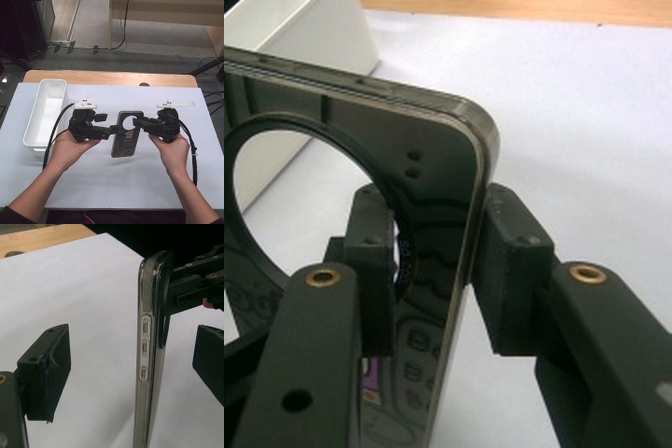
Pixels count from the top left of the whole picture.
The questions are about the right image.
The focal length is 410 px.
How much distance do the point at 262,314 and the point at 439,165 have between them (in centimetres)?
8.6

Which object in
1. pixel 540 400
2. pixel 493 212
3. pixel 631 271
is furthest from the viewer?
pixel 631 271

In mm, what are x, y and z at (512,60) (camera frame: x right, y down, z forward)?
(52, -136, 345)

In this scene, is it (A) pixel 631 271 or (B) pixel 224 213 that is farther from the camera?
(A) pixel 631 271

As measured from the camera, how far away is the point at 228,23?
1.125ft

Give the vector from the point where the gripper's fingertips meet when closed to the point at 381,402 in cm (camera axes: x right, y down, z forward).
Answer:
(-1.7, 4.7, 1.1)

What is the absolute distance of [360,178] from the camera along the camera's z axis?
0.316 m

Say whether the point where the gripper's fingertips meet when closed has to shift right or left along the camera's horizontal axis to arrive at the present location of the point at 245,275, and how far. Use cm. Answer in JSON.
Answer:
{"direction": "left", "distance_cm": 5.4}

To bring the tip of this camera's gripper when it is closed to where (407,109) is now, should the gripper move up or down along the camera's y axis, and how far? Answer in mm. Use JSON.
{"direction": "up", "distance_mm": 28}

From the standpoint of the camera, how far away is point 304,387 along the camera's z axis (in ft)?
0.145

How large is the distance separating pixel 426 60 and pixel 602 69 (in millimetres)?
156

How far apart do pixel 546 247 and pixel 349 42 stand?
0.345 meters

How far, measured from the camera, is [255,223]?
1.056 ft

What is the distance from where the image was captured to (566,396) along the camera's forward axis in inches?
2.62

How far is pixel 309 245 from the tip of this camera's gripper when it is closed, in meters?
0.205

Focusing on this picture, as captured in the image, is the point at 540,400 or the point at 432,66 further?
the point at 432,66

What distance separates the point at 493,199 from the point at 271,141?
287 millimetres

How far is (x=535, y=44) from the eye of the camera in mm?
349

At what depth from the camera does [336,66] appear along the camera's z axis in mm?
351

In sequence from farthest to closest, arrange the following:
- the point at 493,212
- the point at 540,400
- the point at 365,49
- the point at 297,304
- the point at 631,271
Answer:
the point at 365,49, the point at 631,271, the point at 540,400, the point at 493,212, the point at 297,304

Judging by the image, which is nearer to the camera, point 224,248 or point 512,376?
point 224,248

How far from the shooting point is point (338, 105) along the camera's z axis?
7.4cm

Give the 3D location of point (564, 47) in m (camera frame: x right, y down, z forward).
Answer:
(0.092, -0.141, 0.335)

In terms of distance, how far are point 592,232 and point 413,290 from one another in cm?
17.2

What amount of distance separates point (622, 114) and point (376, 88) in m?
0.246

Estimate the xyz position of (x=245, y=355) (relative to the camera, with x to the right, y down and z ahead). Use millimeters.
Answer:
(-31, 20, 59)

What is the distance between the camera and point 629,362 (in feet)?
0.166
